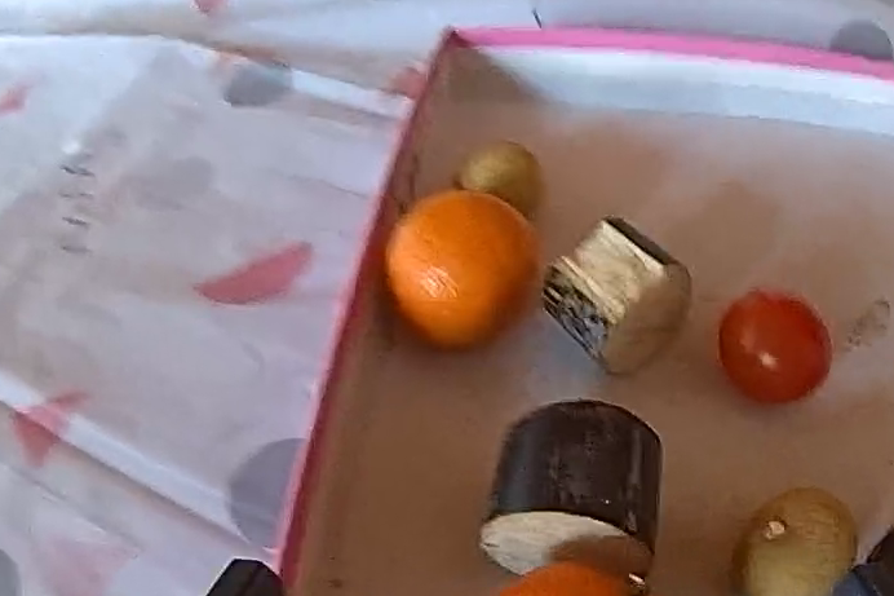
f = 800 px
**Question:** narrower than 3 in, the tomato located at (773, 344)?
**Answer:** Yes.

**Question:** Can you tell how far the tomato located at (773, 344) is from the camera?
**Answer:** Around 19.2 cm.

